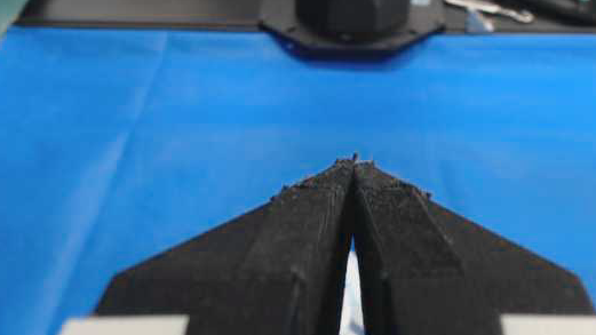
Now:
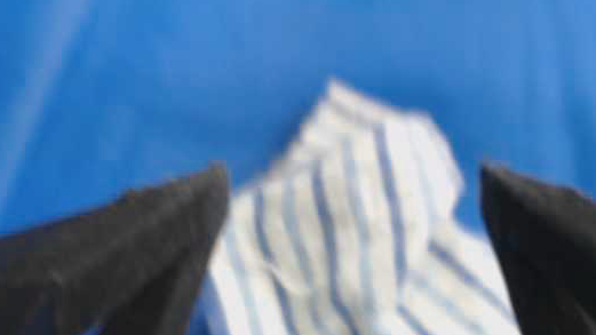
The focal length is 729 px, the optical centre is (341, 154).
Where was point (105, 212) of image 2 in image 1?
on the gripper
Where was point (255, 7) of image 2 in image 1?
[228, 195]
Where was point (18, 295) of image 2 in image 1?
on the gripper
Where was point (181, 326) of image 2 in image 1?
on the gripper
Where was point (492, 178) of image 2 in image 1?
on the gripper
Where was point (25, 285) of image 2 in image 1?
on the gripper
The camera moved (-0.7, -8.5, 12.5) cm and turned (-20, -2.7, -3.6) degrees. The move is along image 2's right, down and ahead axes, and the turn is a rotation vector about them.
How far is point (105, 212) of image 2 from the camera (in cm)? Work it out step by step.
In image 1: it moves with the camera, so can't triangulate
Depth: about 12.5 cm
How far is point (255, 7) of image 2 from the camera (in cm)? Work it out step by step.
In image 1: (228, 195)
Lens distortion: small
Without the rotation = (228, 195) rotated by (20, 2.7, 3.6) degrees = (265, -72)
Shift in y = -72 - 7 = -79 px
Pixels from centre = -72 - 154 = -226 px
Depth = (focal length * move down - pixels from centre * move ahead) / shift = (729 * (-8.5) - (-226) * 12.5) / (-79) = (-6196.5 - (-2825)) / (-79) = -3371.5 / (-79) = 42.7 cm
